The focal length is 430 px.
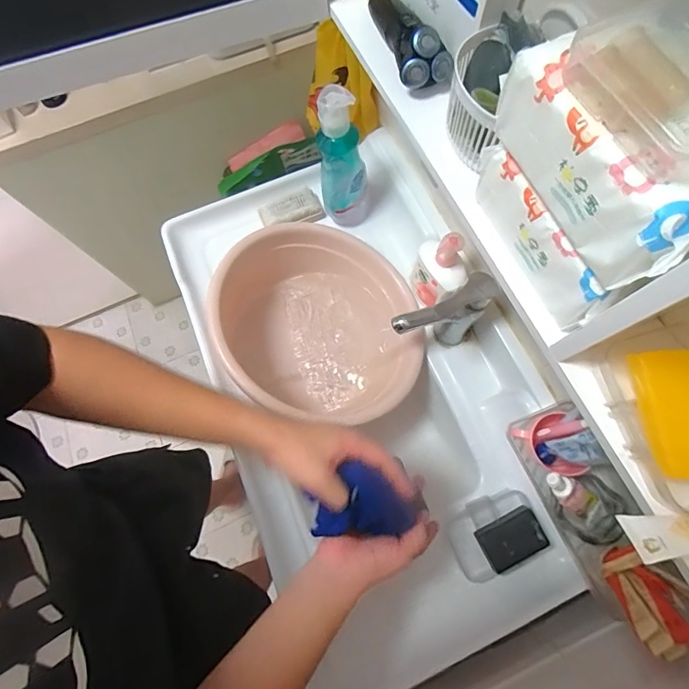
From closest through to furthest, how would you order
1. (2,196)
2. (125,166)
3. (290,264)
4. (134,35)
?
(134,35) → (290,264) → (125,166) → (2,196)

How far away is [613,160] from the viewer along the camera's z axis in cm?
23.6

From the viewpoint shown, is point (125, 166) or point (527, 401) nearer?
point (527, 401)

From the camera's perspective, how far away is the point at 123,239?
1.214 meters

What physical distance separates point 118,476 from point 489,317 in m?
0.618

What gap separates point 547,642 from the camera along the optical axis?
62.3cm

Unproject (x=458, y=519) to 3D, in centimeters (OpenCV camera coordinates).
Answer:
(17.2, 25.7, 68.6)

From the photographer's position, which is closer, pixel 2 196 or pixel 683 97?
pixel 683 97

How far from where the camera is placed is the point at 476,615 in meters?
0.629

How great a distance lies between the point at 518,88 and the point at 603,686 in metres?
0.594

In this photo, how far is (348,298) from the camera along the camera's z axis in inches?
33.55

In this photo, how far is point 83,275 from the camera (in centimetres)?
225.6

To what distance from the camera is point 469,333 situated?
0.746m

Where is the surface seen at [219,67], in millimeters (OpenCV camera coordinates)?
(-277, -615, 872)

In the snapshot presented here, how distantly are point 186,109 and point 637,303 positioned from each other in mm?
987

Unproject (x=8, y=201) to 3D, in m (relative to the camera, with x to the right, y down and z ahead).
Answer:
(-1.645, -0.709, 2.014)

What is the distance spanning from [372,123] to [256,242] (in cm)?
34.4

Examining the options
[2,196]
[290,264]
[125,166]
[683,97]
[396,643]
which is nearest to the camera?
[683,97]

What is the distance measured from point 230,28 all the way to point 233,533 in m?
1.354

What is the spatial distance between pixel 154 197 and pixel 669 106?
1163 millimetres

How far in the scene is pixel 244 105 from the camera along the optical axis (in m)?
0.963

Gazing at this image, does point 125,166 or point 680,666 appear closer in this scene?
point 680,666

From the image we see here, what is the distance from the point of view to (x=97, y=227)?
3.758 ft
